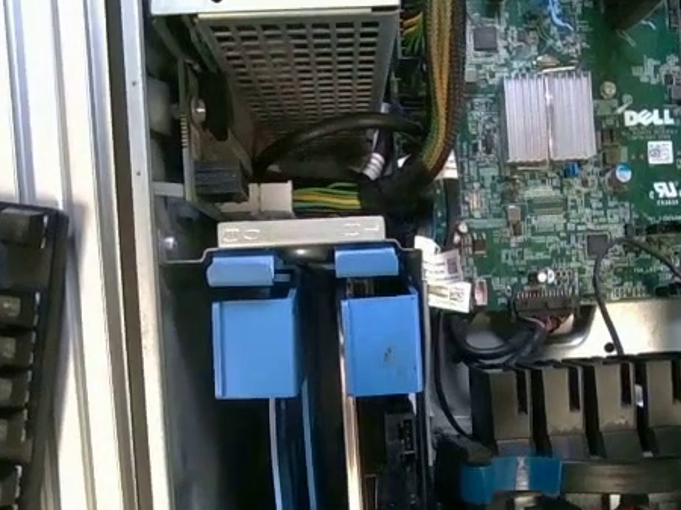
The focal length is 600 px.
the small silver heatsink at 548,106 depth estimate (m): 0.292
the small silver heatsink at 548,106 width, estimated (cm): 4.5
